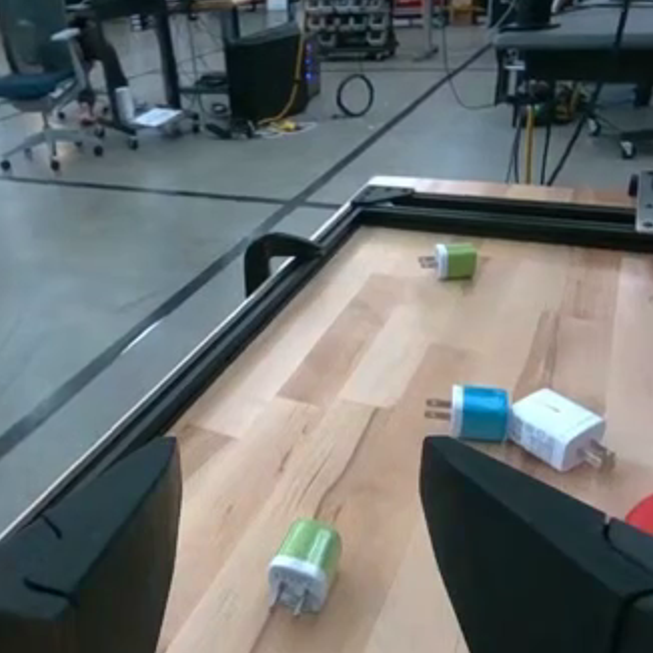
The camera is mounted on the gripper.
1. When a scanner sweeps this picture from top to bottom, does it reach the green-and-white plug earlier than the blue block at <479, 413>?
no
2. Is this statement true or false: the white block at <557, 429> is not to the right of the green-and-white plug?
false
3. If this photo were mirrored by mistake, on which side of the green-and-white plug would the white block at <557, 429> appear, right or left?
left
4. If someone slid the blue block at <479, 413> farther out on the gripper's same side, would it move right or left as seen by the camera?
right
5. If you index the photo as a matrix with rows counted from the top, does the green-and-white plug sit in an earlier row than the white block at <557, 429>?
no
